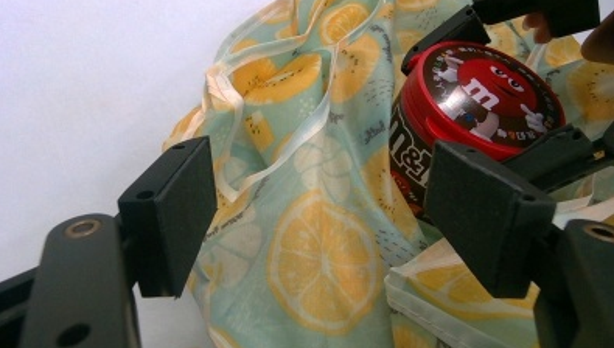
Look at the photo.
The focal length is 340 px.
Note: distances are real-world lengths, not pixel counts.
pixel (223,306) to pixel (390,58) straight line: 5.4 in
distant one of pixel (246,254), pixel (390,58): pixel (390,58)
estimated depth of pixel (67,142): 6.8 in
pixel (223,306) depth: 4.5 in
